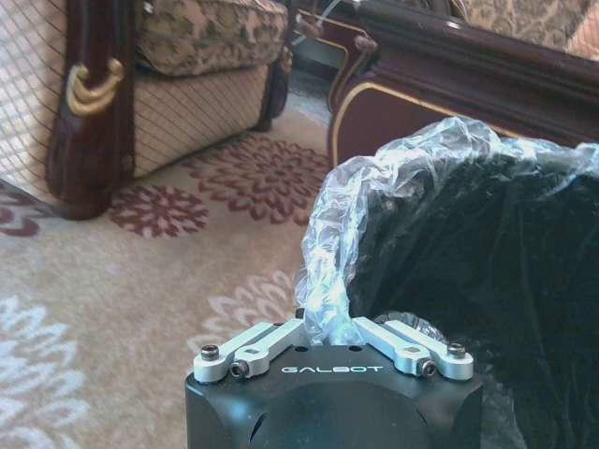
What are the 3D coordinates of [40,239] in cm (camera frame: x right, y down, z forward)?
(-48.7, 2.0, 68.5)

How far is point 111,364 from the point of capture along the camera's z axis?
522 mm

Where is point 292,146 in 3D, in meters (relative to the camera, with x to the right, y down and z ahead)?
(-0.031, -0.312, 1.390)

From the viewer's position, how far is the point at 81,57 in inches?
23.53

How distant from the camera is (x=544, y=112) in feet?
1.558

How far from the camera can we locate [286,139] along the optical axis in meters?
1.431

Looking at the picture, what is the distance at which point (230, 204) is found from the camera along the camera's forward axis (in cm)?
94.9

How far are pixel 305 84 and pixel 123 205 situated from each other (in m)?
1.733

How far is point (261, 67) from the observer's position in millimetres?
1186

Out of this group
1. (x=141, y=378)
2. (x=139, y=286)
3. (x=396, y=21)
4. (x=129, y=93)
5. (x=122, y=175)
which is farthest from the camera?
(x=122, y=175)

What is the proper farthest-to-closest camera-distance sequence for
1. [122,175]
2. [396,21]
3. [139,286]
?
[122,175] > [139,286] > [396,21]

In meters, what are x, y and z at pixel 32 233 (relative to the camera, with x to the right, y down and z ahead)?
(-0.508, 0.008, 0.693)

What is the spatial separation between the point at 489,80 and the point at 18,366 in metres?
0.728

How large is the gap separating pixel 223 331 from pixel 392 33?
0.516 metres

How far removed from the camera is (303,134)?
1.530 metres

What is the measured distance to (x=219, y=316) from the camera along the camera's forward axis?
64.2 cm

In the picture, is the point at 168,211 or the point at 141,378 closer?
the point at 141,378

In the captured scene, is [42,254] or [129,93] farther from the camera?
[129,93]

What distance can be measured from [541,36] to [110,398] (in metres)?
2.321

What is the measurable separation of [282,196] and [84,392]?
686mm

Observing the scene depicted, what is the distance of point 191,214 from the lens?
0.872 m

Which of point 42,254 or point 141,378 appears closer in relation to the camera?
point 141,378

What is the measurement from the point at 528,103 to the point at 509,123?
3.2cm
